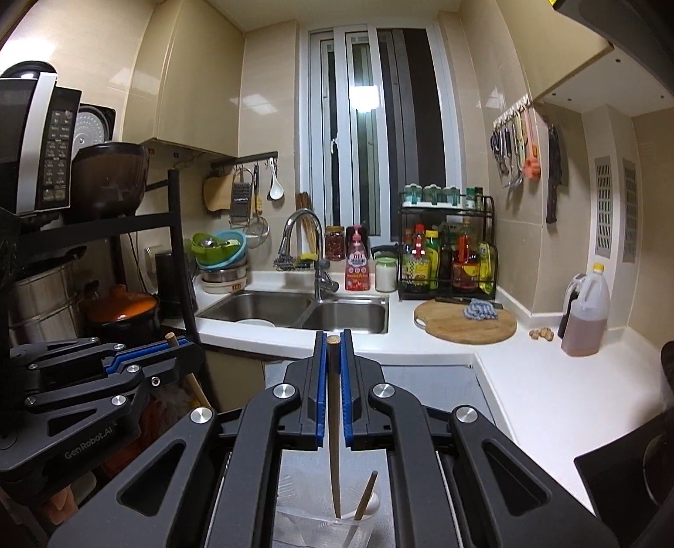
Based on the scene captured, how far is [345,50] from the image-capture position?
1049 mm

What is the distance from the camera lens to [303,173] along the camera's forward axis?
1220 mm

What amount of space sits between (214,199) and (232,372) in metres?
0.884

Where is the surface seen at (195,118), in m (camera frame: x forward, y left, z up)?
(0.830, 0.561, 0.622)

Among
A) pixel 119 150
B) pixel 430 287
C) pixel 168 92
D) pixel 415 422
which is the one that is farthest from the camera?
pixel 430 287

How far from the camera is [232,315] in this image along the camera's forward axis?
1090mm

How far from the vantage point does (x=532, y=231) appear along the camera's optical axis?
0.653 metres

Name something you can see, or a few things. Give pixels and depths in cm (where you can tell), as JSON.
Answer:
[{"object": "round wooden board", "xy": [465, 323], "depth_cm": 73.4}, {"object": "condiment rack", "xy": [445, 259], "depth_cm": 101.1}, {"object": "double steel sink", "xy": [298, 312]}, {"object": "black shelf", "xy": [176, 251], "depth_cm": 65.2}, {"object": "white counter", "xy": [550, 381], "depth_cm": 41.6}, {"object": "oil jug", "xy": [585, 316]}]

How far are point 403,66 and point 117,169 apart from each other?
129.6cm

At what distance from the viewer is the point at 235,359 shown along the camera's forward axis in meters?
0.745

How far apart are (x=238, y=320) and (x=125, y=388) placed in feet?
3.635

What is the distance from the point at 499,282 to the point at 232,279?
1.129 m

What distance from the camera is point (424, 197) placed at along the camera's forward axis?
0.962m

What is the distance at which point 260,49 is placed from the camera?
39.87 inches

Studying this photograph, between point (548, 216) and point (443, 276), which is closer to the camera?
point (548, 216)

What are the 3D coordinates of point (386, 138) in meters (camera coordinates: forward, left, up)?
(1.136, -0.234, 0.641)

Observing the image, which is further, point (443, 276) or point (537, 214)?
point (443, 276)

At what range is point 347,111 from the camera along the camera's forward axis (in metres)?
1.152
